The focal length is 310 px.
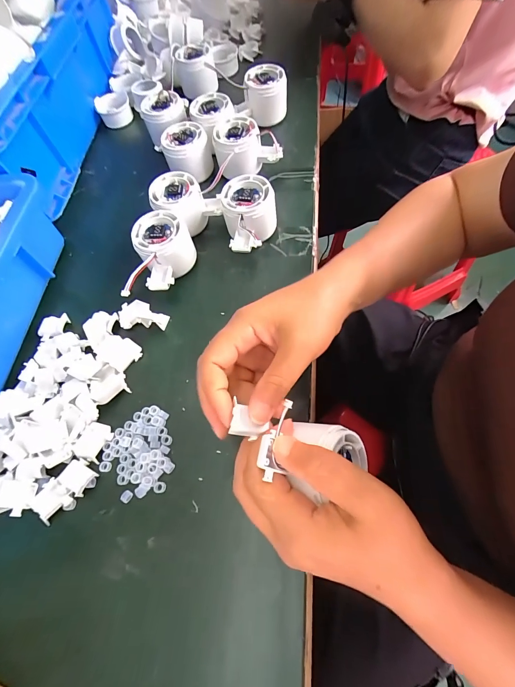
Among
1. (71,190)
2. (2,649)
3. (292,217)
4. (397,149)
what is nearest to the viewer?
(2,649)

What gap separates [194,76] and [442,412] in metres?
0.58

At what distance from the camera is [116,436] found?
0.933 ft

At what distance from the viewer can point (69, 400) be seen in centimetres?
28.6

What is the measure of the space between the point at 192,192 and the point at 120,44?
1.245 feet

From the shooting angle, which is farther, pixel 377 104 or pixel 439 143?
pixel 377 104

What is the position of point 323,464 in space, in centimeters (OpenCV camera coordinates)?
(3.7, 6.8, 17.4)

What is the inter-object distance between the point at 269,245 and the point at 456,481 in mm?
321

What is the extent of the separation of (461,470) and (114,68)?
740 mm

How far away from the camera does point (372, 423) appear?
51.8 cm

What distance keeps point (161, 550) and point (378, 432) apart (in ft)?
1.26

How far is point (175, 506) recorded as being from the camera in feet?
0.85

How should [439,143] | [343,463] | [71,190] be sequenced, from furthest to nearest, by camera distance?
[439,143] > [71,190] > [343,463]

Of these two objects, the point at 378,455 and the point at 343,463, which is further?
the point at 378,455

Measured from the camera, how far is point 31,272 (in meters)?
0.34

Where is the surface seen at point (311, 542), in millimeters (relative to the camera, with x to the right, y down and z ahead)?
(29, 107, 167)

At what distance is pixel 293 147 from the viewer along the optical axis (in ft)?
1.41

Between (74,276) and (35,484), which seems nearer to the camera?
(35,484)

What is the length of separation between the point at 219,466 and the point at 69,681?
0.18 meters

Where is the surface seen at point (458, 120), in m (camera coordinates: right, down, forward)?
(0.368, -0.409, 0.567)

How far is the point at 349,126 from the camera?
734mm

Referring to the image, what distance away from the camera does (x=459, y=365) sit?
12.15 inches

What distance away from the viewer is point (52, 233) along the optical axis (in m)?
0.38
